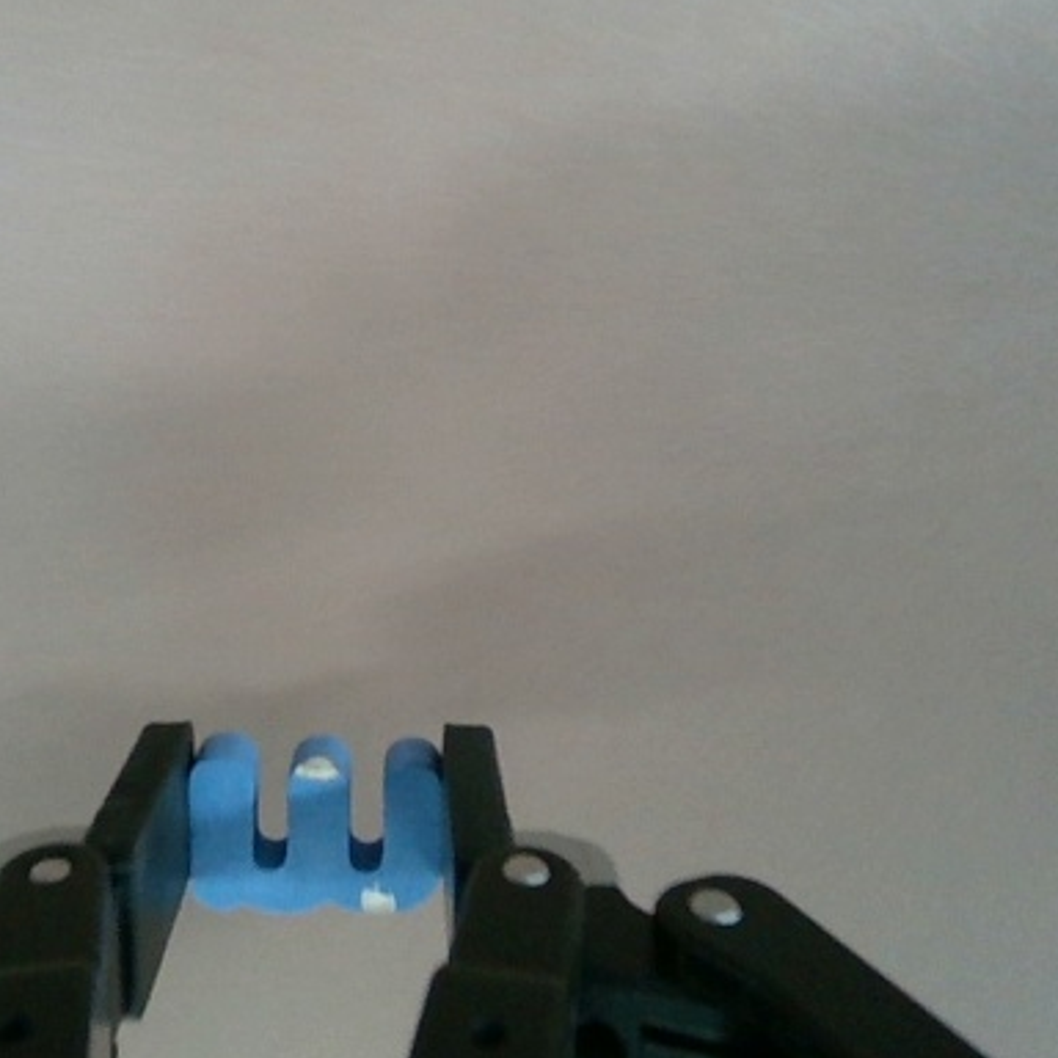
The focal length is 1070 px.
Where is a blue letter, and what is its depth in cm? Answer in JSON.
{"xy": [309, 825], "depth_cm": 15.0}
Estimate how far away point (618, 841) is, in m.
0.209
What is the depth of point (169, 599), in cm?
20.2
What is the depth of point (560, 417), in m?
0.191
